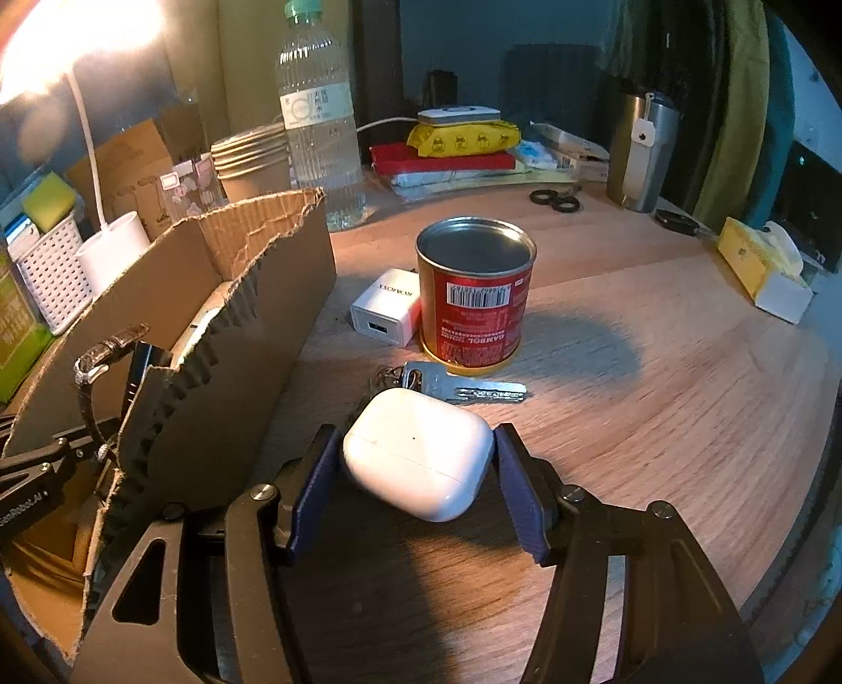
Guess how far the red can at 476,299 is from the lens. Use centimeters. About 13.1 cm.
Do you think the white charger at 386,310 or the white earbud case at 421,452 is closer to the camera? The white earbud case.
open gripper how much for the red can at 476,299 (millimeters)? About 47 mm.
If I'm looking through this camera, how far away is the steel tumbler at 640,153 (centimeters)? About 25.4 cm.
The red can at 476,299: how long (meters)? About 0.079 m.
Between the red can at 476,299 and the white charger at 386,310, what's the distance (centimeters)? About 5.7 cm.
